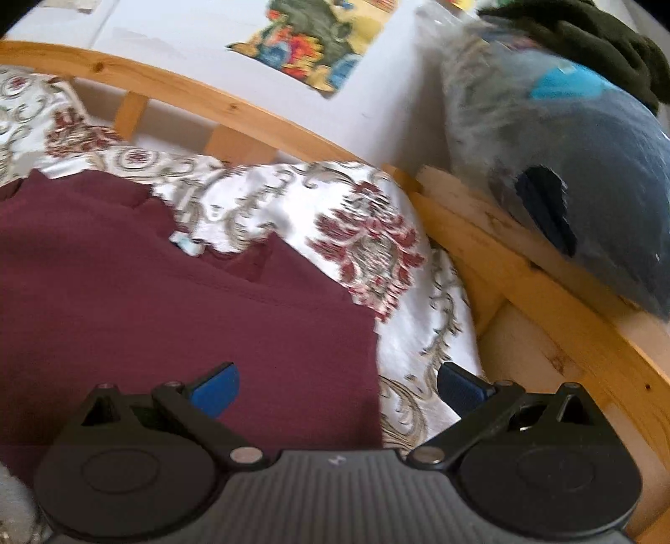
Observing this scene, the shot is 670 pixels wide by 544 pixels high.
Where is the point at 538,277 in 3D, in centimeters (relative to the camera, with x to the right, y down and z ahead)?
(22.6, -1.7, 30.4)

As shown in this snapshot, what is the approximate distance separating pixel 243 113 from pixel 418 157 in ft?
1.286

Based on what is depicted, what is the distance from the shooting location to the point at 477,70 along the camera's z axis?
0.355m

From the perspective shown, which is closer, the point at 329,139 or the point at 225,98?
the point at 225,98

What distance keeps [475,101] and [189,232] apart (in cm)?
42.2

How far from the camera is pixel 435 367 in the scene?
0.306m

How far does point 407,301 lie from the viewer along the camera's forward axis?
0.373 metres

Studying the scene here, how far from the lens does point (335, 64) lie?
49.4cm

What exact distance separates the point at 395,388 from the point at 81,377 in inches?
9.72

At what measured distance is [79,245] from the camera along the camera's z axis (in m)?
0.201

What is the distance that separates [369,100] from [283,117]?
19.8 cm

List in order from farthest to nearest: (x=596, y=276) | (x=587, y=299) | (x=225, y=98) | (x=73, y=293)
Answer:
(x=225, y=98) > (x=587, y=299) > (x=596, y=276) > (x=73, y=293)

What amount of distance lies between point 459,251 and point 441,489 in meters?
0.419

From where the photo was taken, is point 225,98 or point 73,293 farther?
point 225,98

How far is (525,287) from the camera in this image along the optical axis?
0.317m

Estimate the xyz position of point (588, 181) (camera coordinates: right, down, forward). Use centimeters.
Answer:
(22.7, -10.0, 20.3)

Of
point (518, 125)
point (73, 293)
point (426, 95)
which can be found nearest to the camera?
point (73, 293)

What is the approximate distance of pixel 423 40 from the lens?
1.618 ft

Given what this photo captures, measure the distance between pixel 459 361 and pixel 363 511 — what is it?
29.0 cm

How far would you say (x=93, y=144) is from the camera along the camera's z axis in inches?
12.91

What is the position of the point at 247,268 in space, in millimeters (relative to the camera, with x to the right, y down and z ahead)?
(-85, -21, 279)

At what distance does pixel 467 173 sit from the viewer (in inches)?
16.51

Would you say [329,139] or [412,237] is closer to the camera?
[412,237]
